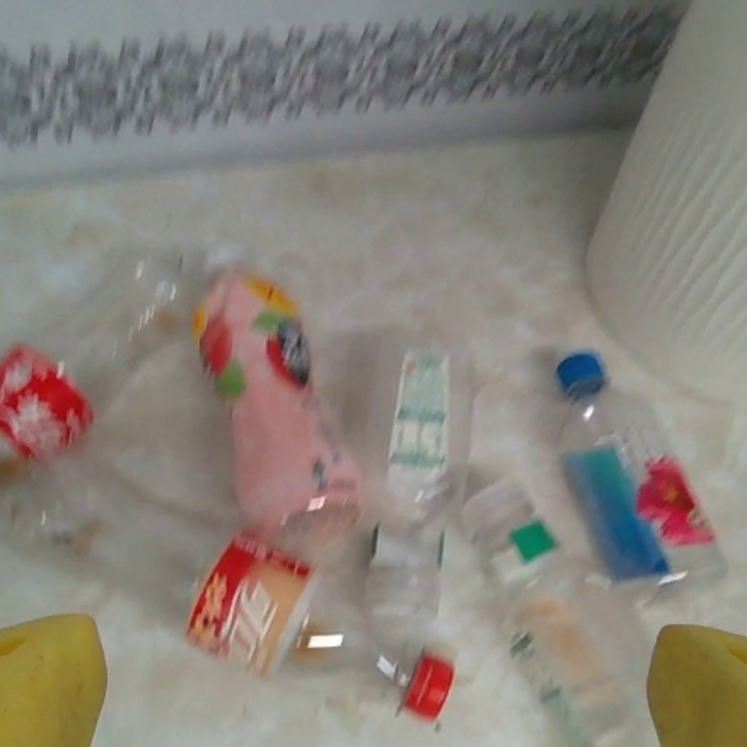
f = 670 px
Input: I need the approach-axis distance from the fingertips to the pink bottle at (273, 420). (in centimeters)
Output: Around 25.6 centimeters.
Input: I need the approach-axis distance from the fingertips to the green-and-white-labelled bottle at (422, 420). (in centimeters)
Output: Around 26.8 centimeters.
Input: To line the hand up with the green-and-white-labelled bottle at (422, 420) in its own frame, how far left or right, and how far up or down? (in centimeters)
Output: Right 2.5 centimeters, down 10.0 centimeters.
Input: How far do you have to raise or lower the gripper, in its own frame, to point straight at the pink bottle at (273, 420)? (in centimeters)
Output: Down 9.4 centimeters.
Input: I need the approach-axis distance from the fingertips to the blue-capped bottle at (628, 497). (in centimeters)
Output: Around 25.0 centimeters.
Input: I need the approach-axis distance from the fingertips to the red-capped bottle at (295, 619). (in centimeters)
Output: Around 17.2 centimeters.
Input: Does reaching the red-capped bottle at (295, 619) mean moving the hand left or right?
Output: Left.
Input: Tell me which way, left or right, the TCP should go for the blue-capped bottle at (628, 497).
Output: Right.
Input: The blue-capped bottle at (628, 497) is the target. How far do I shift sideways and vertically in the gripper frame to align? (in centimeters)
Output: Right 14.2 centimeters, down 14.0 centimeters.
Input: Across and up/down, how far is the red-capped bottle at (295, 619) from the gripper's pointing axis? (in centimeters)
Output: Left 3.8 centimeters, down 15.8 centimeters.
